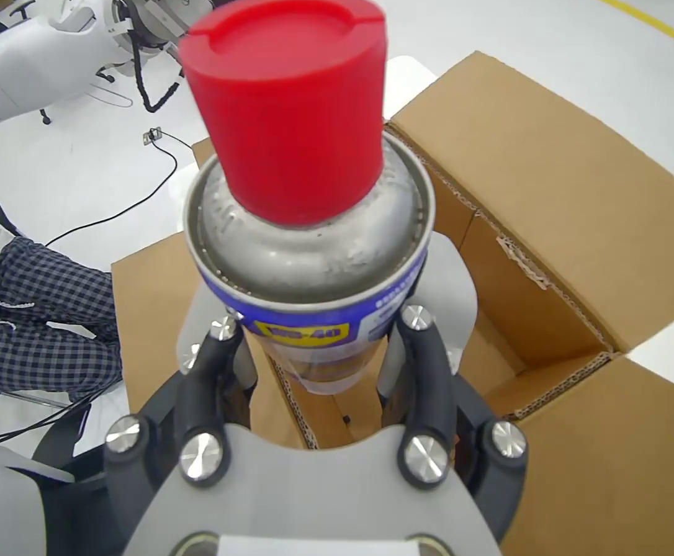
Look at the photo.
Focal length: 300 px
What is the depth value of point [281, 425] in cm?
about 23.6 centimetres

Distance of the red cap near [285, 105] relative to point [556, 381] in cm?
about 26.7 centimetres

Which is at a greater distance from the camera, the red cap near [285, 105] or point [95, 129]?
point [95, 129]

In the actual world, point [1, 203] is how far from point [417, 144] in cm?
about 251.7 centimetres

